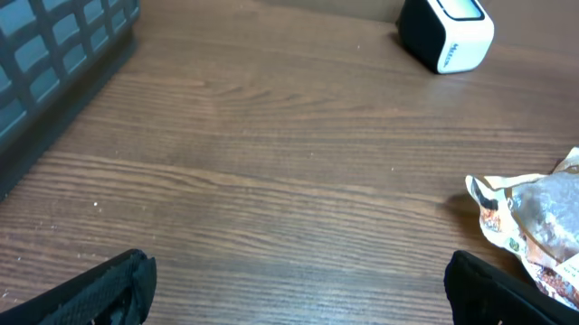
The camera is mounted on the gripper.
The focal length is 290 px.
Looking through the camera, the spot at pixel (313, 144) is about twenty-seven centimetres away.
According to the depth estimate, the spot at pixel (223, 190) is twenty-two centimetres from the camera.
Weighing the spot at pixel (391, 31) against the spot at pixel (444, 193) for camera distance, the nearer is the spot at pixel (444, 193).
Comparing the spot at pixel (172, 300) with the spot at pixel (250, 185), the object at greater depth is the spot at pixel (250, 185).
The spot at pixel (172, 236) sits nineteen centimetres from the camera.
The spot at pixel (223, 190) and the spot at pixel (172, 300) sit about eight centimetres from each other.
